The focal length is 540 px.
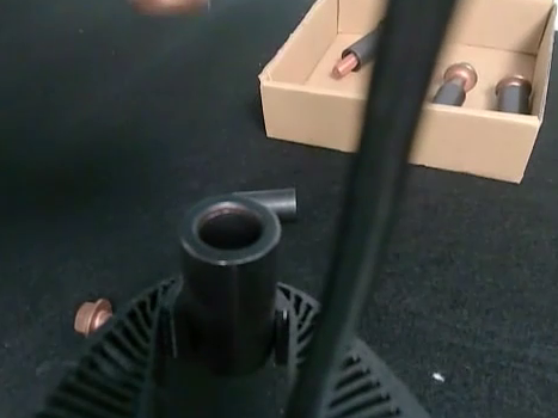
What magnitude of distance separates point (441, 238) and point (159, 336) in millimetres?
190

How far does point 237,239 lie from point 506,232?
193mm

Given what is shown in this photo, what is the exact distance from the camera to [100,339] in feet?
0.326

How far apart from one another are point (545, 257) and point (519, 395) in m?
0.076

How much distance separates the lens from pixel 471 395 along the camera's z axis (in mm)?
206

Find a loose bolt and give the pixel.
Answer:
[91, 314]

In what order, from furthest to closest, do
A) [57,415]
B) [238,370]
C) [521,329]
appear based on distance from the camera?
[521,329]
[238,370]
[57,415]

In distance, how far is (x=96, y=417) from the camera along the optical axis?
0.085 meters

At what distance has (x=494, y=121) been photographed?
0.259 metres

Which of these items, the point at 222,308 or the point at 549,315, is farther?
the point at 549,315

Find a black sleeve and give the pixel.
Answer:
(228, 243)

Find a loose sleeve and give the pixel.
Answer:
(270, 203)

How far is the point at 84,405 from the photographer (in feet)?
0.281

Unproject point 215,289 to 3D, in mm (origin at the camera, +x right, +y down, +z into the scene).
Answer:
(-12, 15, 101)

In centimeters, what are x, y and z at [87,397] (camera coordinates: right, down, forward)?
(-3.1, 3.1, 8.7)

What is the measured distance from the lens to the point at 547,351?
0.219m

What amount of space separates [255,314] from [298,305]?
0.015 meters

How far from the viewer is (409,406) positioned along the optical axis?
0.091 metres

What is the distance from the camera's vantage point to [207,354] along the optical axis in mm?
115

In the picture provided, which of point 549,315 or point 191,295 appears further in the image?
point 549,315
